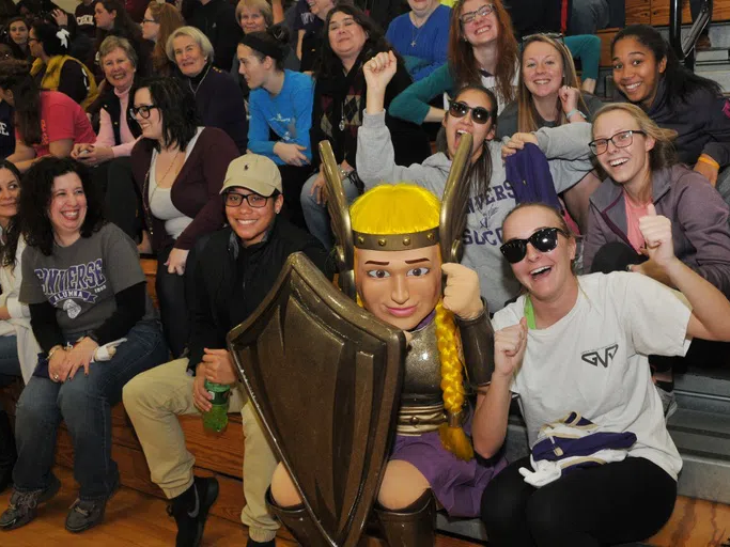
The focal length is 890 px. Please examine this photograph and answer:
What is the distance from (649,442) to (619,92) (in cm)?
181

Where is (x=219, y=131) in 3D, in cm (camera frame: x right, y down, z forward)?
(-63, -61, 385)

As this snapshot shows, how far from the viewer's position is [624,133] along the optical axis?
2604 millimetres

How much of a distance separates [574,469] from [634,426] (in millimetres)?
198

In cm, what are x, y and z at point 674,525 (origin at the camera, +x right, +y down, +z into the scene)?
(82, 67, 237)

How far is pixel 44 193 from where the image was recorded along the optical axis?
3519 mm

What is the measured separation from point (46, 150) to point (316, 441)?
3.48 metres

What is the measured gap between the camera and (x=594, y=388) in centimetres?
221

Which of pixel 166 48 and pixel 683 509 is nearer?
pixel 683 509

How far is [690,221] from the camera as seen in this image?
260 cm

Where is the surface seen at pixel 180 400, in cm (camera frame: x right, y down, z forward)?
(-66, 45, 316)

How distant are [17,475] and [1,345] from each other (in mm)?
675

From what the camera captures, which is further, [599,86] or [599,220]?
[599,86]

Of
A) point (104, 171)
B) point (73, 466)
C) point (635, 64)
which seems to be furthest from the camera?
point (104, 171)

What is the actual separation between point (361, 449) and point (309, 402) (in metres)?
0.18

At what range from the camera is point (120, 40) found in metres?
4.96

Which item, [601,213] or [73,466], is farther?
[73,466]

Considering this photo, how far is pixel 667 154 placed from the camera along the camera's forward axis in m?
2.68

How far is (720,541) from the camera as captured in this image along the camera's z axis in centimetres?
229

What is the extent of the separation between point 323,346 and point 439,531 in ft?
3.07

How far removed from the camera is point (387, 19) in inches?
193

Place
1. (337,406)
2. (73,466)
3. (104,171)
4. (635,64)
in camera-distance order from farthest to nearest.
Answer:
(104,171) > (73,466) > (635,64) > (337,406)

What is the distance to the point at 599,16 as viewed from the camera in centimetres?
485
